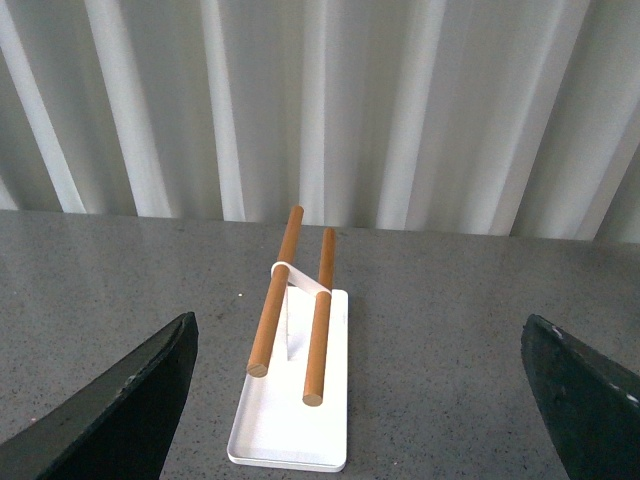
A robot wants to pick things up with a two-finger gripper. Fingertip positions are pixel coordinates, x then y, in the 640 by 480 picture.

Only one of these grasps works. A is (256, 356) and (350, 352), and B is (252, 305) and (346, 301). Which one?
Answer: B

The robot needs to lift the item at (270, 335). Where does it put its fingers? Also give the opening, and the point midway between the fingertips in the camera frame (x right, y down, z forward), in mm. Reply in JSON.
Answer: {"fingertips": [[266, 275], [339, 281]], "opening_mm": 72, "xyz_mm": [-17, 32, 396]}

